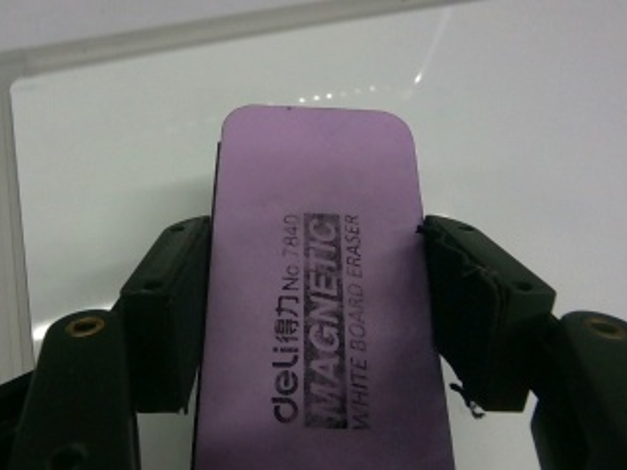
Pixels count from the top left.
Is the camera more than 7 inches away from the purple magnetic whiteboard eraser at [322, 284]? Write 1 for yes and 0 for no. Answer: 0
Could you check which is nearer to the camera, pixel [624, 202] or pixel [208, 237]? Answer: Pixel [208, 237].
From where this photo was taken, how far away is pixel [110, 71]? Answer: 7.2 inches.
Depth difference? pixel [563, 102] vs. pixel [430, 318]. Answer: 5.0 inches.
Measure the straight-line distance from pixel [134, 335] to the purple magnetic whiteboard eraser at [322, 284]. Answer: 1.4 inches.
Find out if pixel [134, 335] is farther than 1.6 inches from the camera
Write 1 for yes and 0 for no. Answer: 1
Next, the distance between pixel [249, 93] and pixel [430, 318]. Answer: 5.5 inches.
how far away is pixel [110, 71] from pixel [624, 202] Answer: 9.0 inches.
